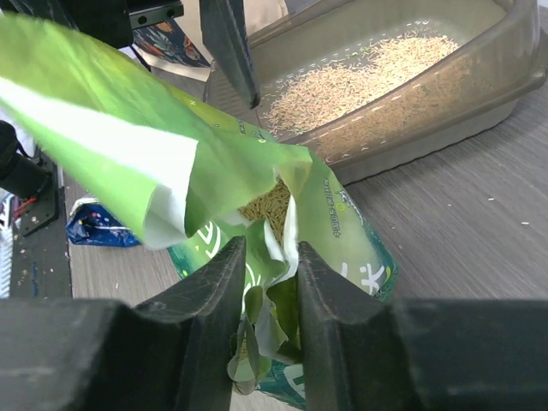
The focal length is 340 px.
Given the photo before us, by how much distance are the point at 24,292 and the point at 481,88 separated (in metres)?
0.612

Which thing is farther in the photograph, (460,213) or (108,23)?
(460,213)

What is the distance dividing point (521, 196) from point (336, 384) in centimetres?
32.9

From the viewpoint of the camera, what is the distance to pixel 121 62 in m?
0.145

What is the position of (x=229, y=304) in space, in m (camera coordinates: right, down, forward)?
(-0.013, 0.029, 0.097)

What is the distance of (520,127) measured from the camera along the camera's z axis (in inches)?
13.41

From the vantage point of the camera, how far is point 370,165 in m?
0.333

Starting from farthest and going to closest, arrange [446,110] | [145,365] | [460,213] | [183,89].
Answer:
1. [183,89]
2. [460,213]
3. [446,110]
4. [145,365]

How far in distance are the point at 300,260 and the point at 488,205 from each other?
275 mm

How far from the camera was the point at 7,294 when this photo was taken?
484 mm

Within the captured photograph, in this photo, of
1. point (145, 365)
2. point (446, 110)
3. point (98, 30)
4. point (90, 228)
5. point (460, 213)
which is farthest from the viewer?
point (90, 228)

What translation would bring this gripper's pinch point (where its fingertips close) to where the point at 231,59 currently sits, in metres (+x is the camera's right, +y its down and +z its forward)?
(-0.024, -0.107, 0.056)

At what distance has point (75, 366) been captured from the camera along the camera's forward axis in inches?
1.20

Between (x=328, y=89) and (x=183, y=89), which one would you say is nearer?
(x=328, y=89)

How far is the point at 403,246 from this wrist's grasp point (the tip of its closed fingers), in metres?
0.215

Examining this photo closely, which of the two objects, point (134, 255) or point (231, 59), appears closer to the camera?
point (231, 59)

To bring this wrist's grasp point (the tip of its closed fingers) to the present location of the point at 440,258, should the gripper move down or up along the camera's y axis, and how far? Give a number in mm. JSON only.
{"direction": "down", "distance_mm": 30}

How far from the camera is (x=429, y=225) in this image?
1.061ft

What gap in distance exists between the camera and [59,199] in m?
0.563

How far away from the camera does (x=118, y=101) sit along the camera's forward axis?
131 mm

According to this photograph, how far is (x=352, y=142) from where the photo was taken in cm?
30.5

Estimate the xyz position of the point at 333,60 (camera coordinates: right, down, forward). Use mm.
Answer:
(84, -210, 484)

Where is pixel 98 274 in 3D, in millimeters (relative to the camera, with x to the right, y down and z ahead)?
(-237, 93, 445)

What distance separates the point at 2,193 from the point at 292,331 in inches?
28.11

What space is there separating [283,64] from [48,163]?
0.472 meters

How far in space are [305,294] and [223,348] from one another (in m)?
0.026

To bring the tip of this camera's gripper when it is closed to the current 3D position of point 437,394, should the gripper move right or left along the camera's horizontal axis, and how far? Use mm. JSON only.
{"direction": "right", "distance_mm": 17}
